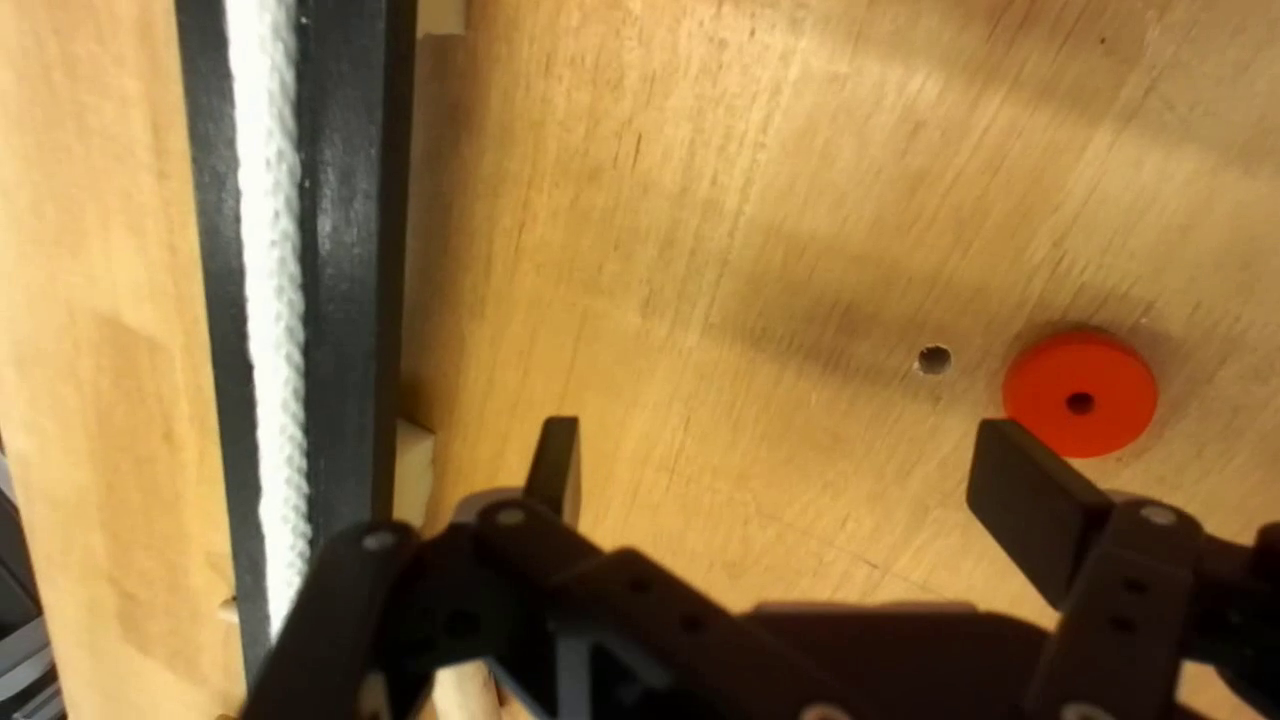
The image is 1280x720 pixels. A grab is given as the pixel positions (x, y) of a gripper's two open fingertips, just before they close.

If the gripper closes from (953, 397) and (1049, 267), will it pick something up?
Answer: No

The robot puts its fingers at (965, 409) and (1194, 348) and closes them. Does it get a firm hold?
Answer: Yes

